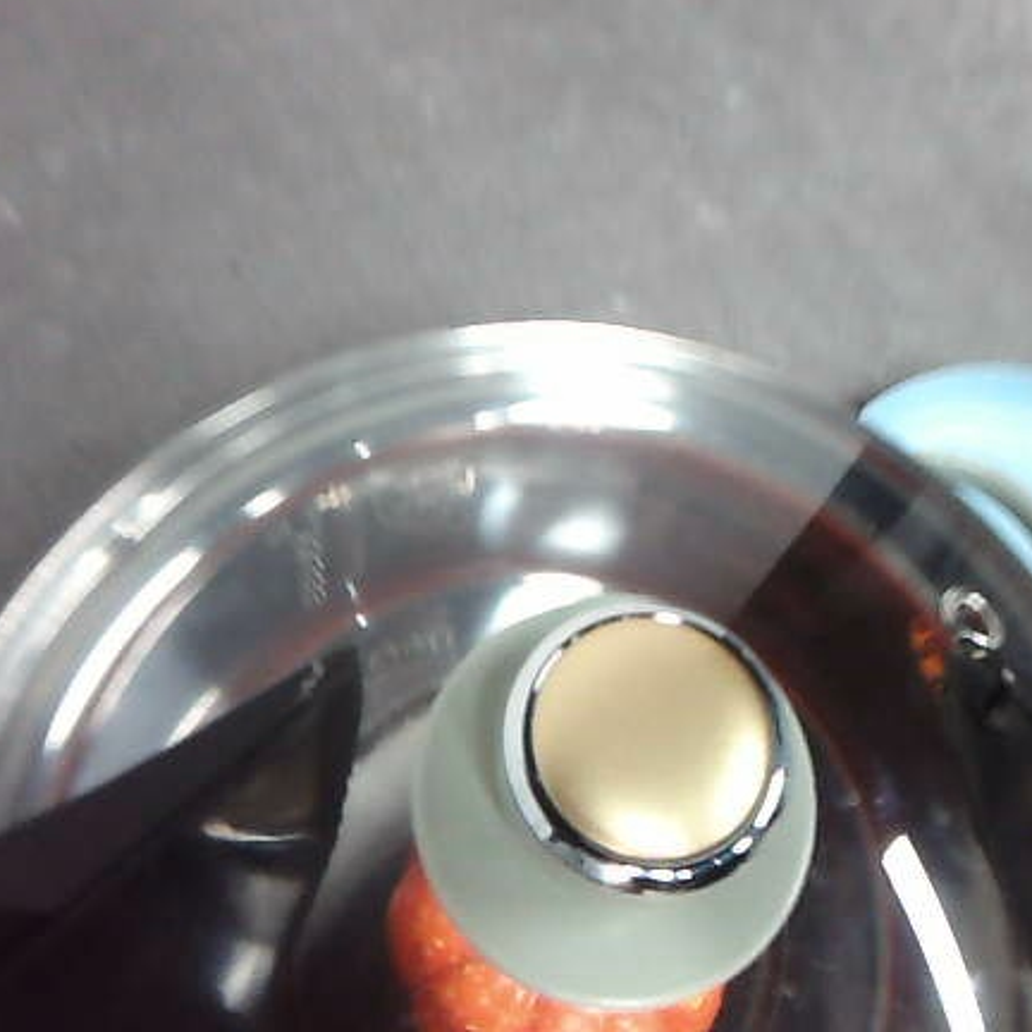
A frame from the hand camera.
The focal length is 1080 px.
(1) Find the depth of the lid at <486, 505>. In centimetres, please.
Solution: 28.6
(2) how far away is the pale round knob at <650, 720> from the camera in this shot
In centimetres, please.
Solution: 17.1
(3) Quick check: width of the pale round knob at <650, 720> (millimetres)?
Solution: 40
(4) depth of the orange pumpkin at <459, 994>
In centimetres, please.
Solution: 23.6
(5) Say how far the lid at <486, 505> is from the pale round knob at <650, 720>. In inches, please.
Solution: 5.0
